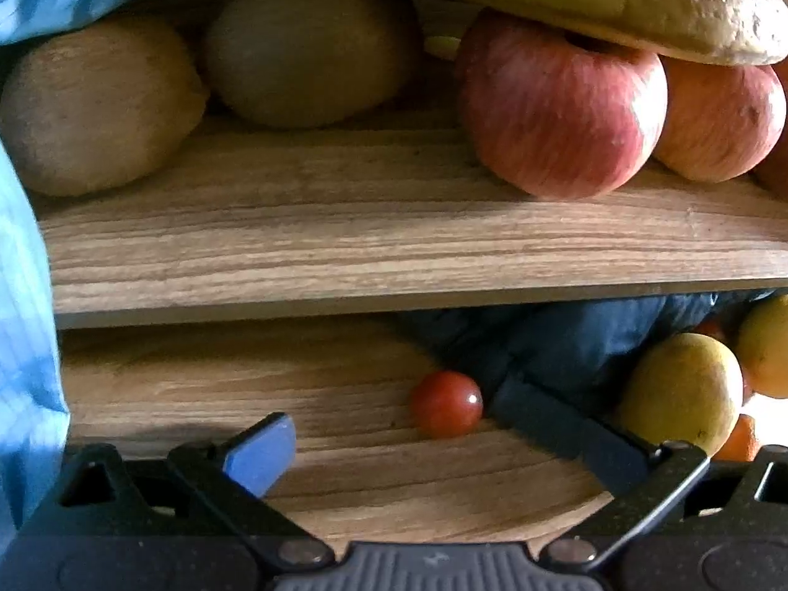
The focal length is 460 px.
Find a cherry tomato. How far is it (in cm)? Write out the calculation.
Position in the image: (446, 403)
Edge pixels: (408, 409), (483, 399)
Size in the image = √((483 - 408)² + (409 - 399)²) = 76 px
Real size ≈ 2.7 cm
Distance = focal length · real size / size in the image = 460 · 2.7 / 76 = 16.3 cm
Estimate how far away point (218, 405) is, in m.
0.15
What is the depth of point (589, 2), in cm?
7.6
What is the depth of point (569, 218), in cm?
13.8
